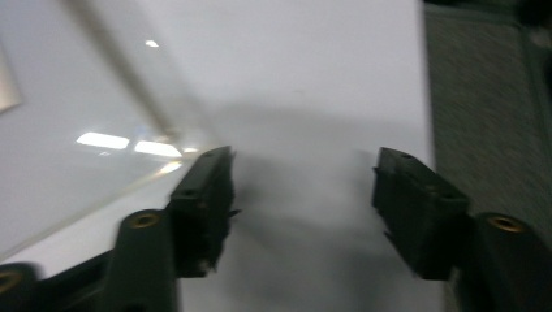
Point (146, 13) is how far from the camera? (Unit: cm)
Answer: That's 17.7 cm.
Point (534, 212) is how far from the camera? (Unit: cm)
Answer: That's 87.8 cm.
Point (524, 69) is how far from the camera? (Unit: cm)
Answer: That's 107.6 cm.
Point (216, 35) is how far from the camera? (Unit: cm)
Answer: That's 17.0 cm.
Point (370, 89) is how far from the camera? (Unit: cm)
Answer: That's 15.6 cm.
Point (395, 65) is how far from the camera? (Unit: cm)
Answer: That's 16.2 cm.
